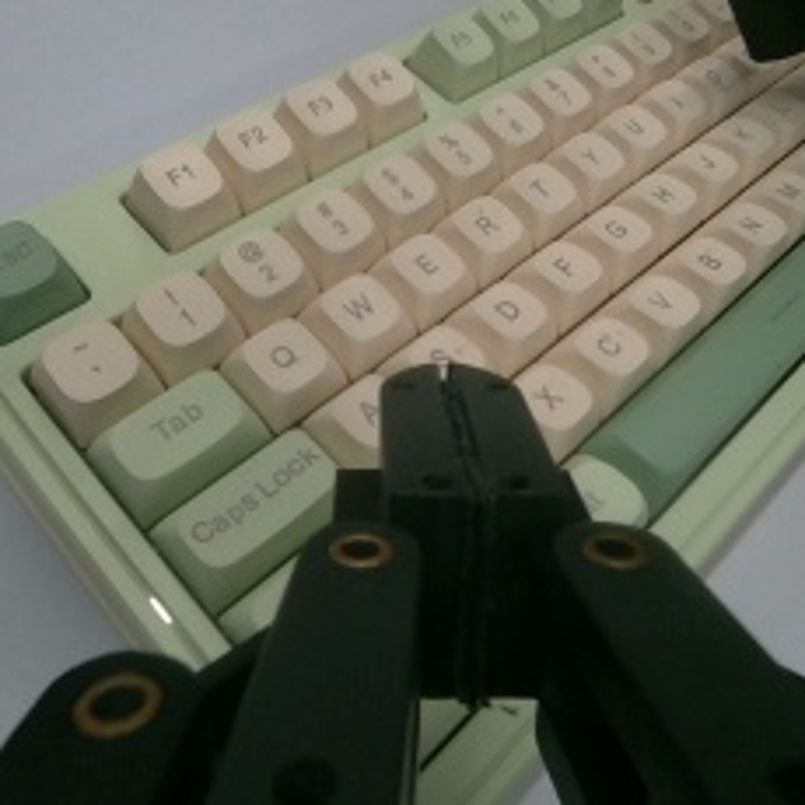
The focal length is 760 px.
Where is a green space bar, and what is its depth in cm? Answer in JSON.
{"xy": [687, 411], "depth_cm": 14.6}
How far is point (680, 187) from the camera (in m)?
0.180
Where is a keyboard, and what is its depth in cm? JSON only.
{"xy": [558, 201], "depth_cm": 17.3}
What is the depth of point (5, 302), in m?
0.136
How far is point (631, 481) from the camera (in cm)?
13.7
